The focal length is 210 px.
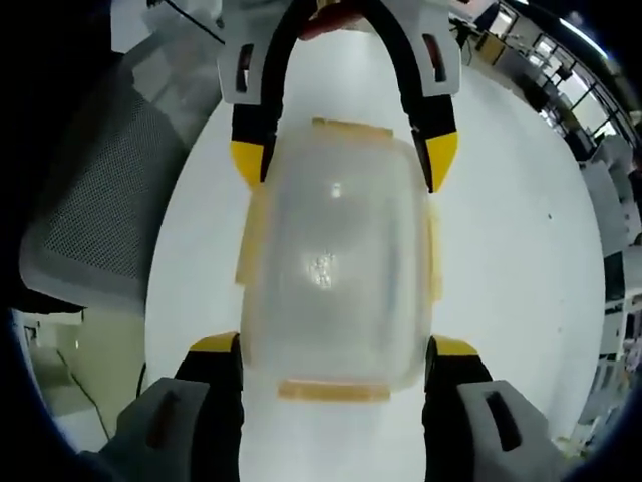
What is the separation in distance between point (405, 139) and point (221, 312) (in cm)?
28.0

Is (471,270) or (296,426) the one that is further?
(471,270)

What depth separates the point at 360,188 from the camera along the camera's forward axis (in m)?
0.15

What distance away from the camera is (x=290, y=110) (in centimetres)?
23.2

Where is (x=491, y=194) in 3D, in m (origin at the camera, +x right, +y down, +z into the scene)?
(0.220, -0.068, 0.221)

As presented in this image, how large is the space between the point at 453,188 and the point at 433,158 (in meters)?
0.15

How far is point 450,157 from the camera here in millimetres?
101

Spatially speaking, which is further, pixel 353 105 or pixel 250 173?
pixel 353 105

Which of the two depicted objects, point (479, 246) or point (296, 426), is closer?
point (296, 426)

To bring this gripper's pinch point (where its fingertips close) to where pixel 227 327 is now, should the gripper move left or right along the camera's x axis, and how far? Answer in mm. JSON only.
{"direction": "left", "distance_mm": 102}

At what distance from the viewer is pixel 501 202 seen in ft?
0.72

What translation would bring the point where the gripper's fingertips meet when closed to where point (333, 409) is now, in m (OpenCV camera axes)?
(-0.007, 0.094, 0.023)

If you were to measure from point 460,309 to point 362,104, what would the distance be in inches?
10.95

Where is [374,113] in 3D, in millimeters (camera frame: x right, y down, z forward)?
(61, -172, 238)

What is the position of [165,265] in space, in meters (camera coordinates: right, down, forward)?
(-0.172, 0.022, 0.174)

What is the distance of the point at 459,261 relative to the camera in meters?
0.19

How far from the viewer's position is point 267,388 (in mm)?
152

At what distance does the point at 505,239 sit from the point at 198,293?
1.173ft

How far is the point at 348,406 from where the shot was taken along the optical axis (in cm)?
15.2

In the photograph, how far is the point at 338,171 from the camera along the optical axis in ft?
0.50

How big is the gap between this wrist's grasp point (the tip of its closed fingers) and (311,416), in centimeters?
10.7

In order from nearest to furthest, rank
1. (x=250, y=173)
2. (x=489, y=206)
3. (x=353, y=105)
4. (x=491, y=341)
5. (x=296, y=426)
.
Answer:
(x=250, y=173)
(x=296, y=426)
(x=491, y=341)
(x=489, y=206)
(x=353, y=105)

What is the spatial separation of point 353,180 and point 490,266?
189 mm

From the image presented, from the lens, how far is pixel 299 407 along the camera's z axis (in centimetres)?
15.0

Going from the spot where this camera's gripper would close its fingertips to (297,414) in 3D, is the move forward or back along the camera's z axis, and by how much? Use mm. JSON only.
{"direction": "forward", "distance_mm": 20}

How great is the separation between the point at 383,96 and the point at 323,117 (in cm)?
10.9

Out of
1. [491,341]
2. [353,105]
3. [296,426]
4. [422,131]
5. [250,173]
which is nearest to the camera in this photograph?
[422,131]
